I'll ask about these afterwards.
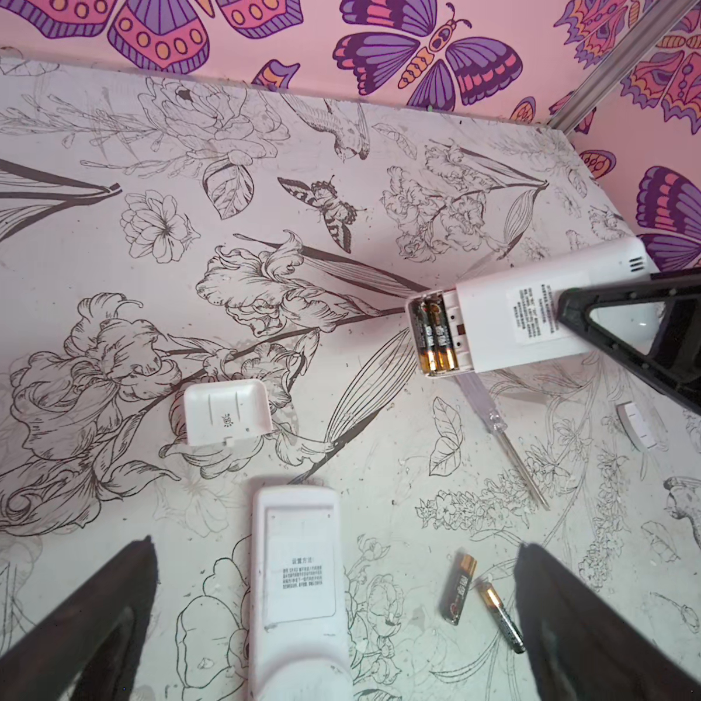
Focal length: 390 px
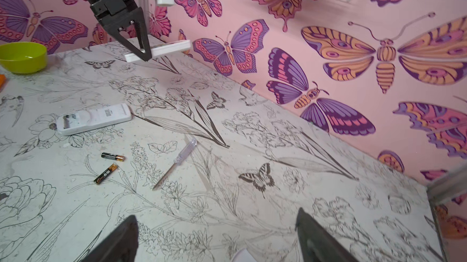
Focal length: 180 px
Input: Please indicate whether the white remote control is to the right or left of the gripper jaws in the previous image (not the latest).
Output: Right
